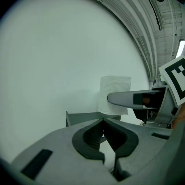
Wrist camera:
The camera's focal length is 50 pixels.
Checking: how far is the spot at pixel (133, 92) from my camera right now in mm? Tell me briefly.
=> Somewhere near 76 mm.
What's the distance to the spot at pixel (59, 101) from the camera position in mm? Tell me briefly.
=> It's roughly 157 mm from the lens.
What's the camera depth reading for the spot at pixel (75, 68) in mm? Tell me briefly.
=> Roughly 179 mm from the viewpoint.
